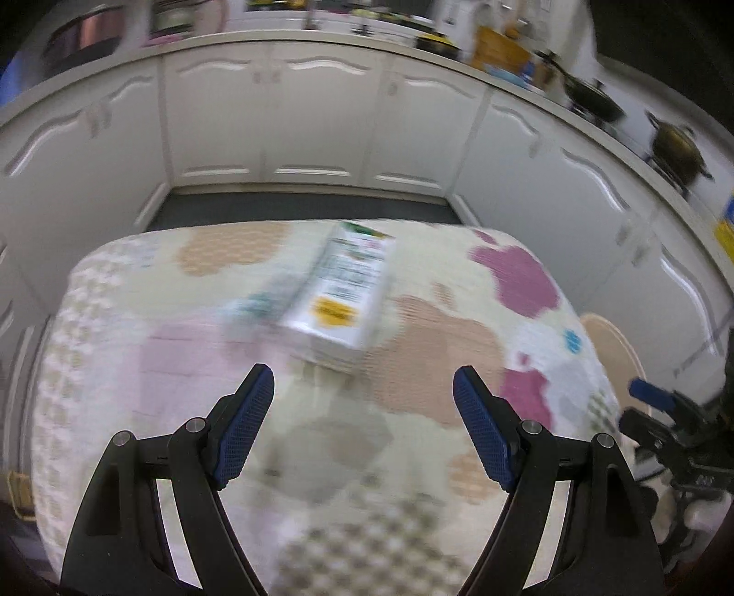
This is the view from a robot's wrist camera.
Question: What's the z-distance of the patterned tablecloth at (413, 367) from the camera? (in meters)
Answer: 0.209

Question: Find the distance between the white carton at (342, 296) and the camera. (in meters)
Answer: 0.187

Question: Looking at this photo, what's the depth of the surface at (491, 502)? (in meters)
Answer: 0.147

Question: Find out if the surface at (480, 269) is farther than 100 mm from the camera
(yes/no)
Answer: Yes.

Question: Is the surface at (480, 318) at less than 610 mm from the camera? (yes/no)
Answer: Yes.

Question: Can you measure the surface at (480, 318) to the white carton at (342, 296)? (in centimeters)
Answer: 14.6

